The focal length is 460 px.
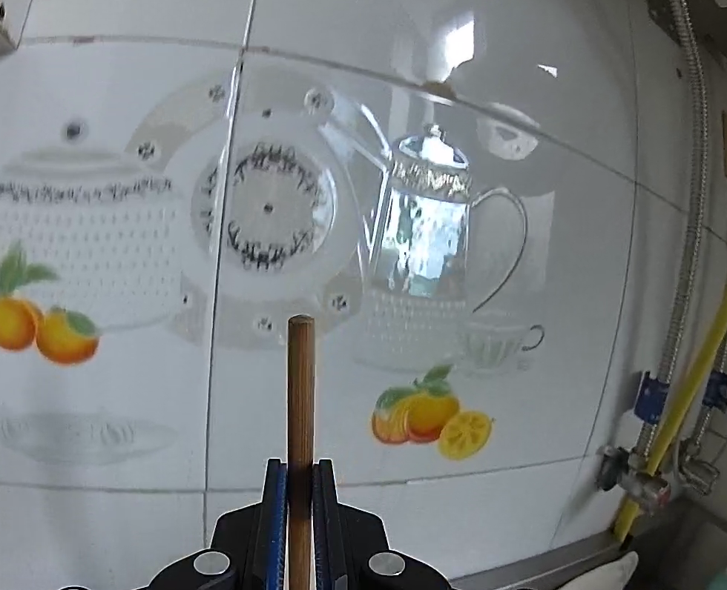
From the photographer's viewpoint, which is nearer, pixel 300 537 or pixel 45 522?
pixel 300 537

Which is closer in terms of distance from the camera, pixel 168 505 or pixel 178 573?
pixel 178 573

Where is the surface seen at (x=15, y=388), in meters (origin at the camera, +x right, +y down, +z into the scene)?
(-0.182, 0.044, 0.186)

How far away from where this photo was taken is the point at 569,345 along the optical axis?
1.099 feet

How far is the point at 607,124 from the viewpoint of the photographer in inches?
12.75

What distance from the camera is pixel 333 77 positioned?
0.765 feet

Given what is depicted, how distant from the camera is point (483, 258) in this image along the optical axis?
0.944 ft

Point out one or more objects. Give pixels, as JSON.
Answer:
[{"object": "wooden chopstick", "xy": [300, 398]}]

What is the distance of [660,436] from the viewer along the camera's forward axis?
0.407 metres

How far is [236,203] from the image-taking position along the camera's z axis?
0.732ft

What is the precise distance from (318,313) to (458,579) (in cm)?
27.1

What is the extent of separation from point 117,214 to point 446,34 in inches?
8.78

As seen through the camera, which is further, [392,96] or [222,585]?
[392,96]

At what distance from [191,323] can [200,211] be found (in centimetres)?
5.8

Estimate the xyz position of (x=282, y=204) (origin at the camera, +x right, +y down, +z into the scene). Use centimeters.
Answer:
(-4.1, -4.7, 23.3)

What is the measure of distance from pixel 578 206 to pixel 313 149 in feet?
0.678

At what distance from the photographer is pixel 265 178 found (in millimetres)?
227

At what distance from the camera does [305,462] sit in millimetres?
112
